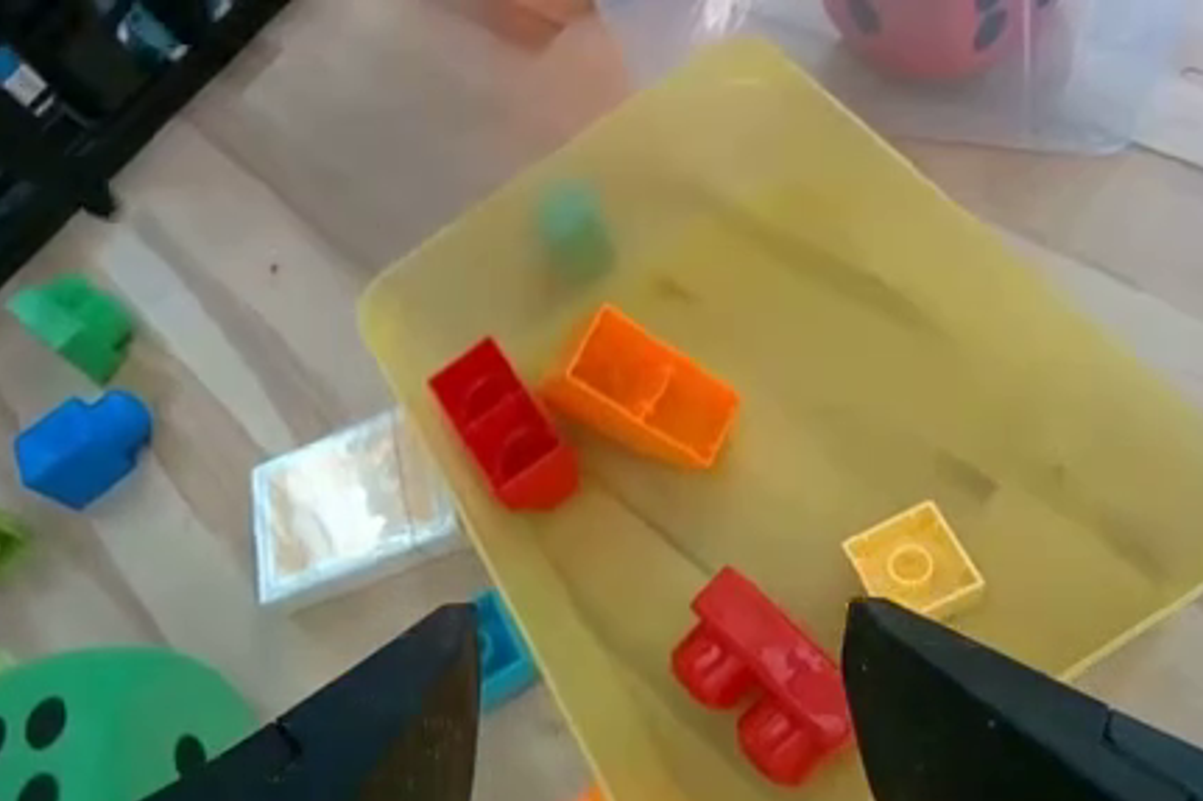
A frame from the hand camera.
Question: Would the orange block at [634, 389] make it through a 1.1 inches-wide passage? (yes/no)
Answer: no

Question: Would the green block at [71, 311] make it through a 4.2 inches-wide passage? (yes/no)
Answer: yes

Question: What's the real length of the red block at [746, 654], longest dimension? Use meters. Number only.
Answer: 0.061

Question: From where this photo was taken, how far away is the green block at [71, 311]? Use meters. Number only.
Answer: 0.467

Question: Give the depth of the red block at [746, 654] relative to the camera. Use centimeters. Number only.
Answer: 28.0

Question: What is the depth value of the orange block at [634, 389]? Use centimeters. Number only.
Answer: 33.1

